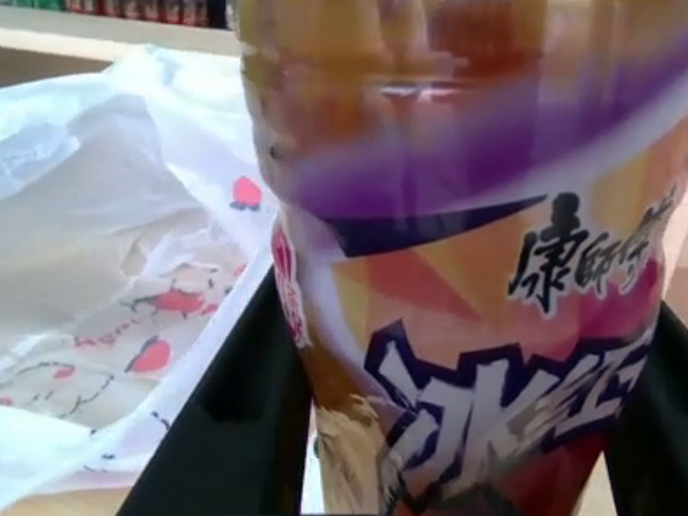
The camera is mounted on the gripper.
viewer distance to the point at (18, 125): 45.5 cm
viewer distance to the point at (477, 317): 6.8 cm
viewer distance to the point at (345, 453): 9.1 cm
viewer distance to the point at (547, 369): 7.2 cm
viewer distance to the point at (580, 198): 6.1 cm
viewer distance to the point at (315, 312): 7.8 cm
